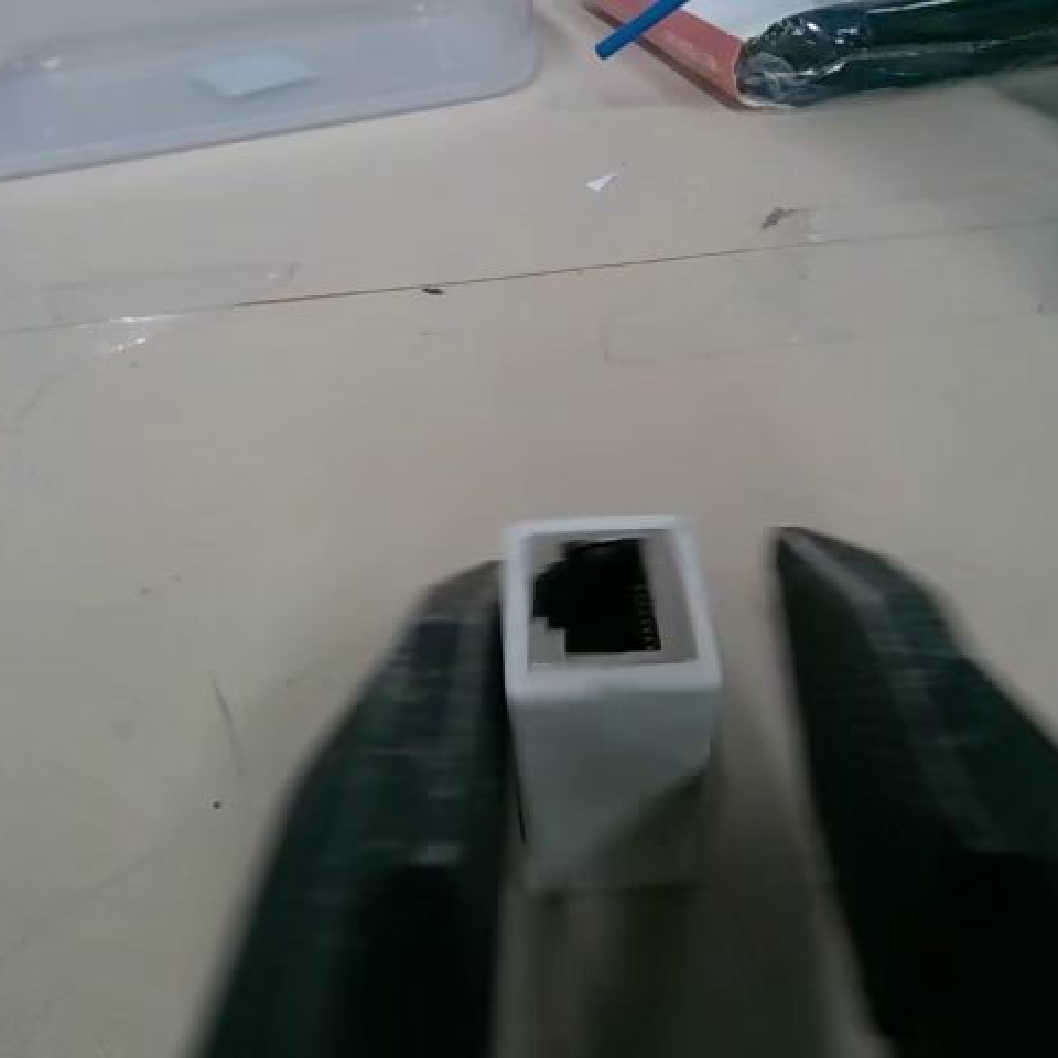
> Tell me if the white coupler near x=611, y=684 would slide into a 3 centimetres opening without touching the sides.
yep
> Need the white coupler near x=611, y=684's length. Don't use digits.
four centimetres
